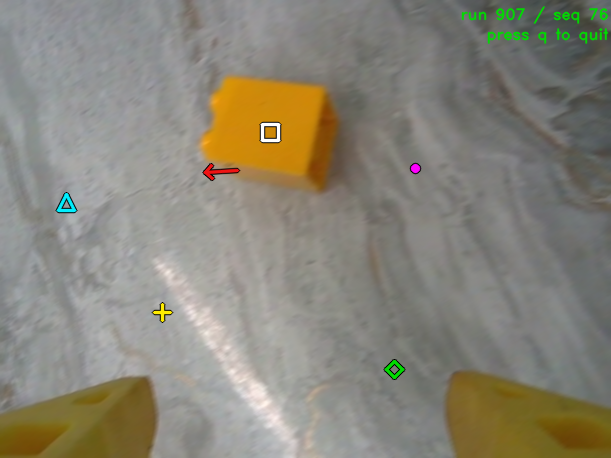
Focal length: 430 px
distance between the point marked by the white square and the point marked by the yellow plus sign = 9 centimetres.
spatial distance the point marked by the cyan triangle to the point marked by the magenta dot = 16 centimetres.
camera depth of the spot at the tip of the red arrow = 19 centimetres.
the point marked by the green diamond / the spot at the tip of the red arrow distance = 11 centimetres.
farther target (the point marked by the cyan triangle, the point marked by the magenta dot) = The point marked by the cyan triangle.
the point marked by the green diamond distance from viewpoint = 16 centimetres.
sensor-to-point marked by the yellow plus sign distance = 18 centimetres.
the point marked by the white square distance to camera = 15 centimetres.
